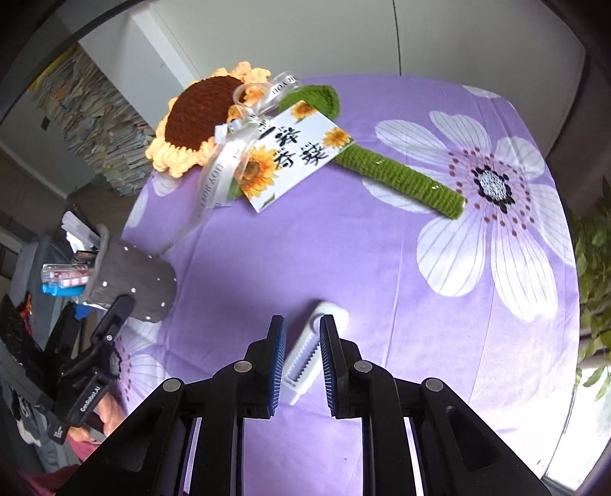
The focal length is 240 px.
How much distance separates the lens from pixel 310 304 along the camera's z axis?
0.178 meters

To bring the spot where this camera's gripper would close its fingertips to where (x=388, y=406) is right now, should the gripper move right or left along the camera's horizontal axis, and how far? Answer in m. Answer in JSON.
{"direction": "right", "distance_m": 0.025}

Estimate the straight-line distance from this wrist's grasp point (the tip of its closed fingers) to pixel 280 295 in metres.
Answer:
0.061

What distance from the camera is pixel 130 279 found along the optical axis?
160mm

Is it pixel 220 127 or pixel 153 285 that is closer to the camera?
pixel 153 285

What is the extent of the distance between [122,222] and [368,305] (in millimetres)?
1596

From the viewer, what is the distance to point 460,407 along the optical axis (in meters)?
0.052

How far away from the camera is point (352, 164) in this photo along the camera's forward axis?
0.630 feet

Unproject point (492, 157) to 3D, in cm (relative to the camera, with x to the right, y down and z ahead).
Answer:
(20.3, -11.2, 17.4)

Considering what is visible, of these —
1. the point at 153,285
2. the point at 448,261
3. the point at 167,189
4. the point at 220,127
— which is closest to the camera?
the point at 448,261

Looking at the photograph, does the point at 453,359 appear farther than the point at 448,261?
No

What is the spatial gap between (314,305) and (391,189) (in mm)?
122

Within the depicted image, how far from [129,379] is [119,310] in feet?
0.403

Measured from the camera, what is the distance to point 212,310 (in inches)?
7.77

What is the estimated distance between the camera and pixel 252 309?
18.8 centimetres

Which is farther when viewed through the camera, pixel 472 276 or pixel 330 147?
pixel 330 147

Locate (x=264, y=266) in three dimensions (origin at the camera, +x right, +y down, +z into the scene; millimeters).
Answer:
(-34, 5, 200)

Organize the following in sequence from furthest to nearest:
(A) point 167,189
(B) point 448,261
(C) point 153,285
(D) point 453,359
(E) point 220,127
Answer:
(A) point 167,189
(E) point 220,127
(C) point 153,285
(B) point 448,261
(D) point 453,359

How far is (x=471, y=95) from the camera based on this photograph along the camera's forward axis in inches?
8.32

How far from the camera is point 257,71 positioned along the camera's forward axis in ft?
0.790

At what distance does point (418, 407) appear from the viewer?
63 mm

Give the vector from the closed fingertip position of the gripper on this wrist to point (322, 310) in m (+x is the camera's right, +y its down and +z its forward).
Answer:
(0.012, -0.003, 0.030)

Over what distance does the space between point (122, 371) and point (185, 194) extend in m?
0.243

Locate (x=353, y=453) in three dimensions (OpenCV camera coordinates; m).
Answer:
(0.037, 0.141, 0.127)

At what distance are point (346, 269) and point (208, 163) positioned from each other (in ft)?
0.508

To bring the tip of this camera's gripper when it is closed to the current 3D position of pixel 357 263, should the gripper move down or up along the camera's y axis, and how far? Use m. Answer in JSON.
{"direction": "up", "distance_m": 0.035}

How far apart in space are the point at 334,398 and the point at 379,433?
25 mm
